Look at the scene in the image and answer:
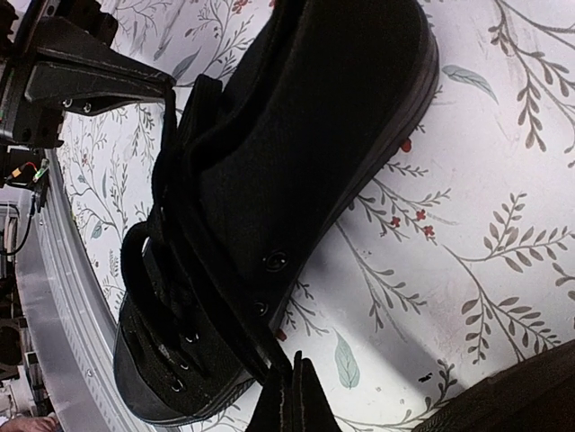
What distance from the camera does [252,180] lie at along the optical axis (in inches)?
2.98

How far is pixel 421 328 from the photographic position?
103 mm

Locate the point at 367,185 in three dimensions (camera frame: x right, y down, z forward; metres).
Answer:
(0.030, -0.011, 0.117)

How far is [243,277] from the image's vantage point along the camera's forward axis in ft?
0.287

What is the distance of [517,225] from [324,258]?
77 millimetres

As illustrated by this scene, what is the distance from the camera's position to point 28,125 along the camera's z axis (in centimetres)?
12.2

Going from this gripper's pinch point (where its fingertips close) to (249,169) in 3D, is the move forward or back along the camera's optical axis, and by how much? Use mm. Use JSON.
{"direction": "back", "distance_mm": 19}

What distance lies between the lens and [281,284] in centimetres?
9.2

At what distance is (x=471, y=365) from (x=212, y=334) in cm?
9.6

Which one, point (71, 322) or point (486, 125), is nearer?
point (486, 125)

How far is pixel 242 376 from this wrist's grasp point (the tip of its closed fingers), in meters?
0.032

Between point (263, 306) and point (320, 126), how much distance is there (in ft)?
0.188

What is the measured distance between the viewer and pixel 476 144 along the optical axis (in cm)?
9.4

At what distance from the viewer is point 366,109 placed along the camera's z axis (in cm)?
7.2

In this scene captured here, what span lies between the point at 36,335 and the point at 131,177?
61.0 centimetres

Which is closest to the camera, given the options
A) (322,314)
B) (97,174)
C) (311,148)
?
(311,148)

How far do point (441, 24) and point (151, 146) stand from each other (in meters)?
0.195

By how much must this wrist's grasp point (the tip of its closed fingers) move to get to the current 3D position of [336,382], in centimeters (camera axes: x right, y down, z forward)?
(1.9, 2.1, 2.7)

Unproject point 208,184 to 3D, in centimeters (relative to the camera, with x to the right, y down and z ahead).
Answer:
(-2.2, -0.8, 8.2)

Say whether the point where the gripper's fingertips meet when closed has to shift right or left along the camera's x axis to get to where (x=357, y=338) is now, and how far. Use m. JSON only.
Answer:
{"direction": "right", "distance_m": 0.026}

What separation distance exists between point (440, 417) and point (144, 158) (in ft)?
0.763

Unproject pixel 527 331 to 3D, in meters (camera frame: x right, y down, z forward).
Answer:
(0.085, 0.042, 0.080)

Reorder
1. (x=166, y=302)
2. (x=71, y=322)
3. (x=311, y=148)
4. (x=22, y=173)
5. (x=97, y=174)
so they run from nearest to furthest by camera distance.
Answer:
1. (x=311, y=148)
2. (x=166, y=302)
3. (x=97, y=174)
4. (x=71, y=322)
5. (x=22, y=173)

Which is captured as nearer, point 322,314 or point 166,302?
point 166,302

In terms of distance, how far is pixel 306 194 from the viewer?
7.9 centimetres

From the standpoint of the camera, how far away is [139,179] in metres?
0.210

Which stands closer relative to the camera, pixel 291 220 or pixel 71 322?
pixel 291 220
